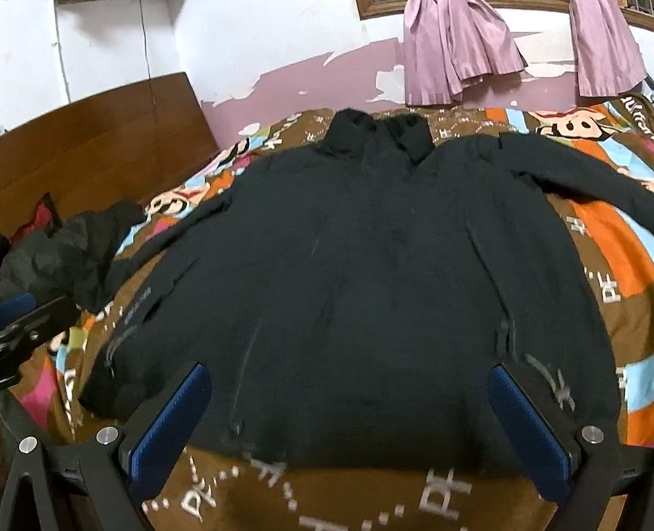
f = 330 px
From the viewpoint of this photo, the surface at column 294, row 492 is 13.7cm away.
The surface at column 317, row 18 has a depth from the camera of 111.4cm.
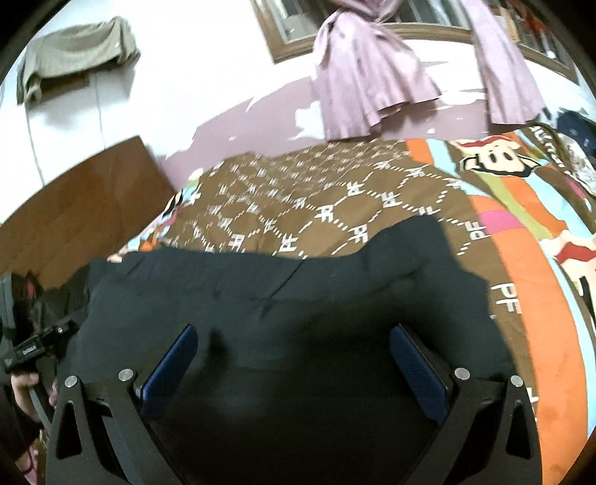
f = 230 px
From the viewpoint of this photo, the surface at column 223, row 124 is 93.7cm away.
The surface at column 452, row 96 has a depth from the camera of 58.3cm.
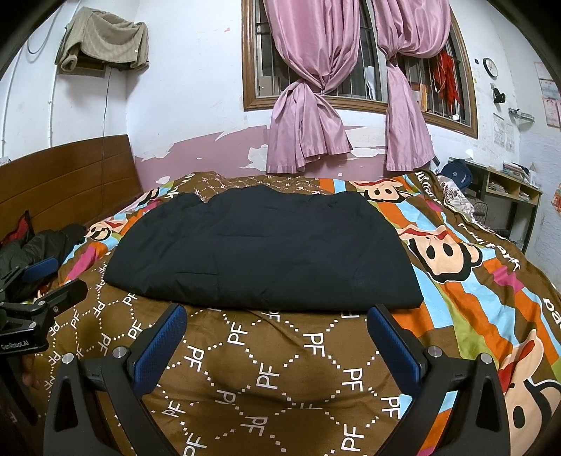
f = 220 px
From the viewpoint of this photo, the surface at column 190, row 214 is 36.8cm away.
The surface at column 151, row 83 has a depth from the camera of 100.7cm.
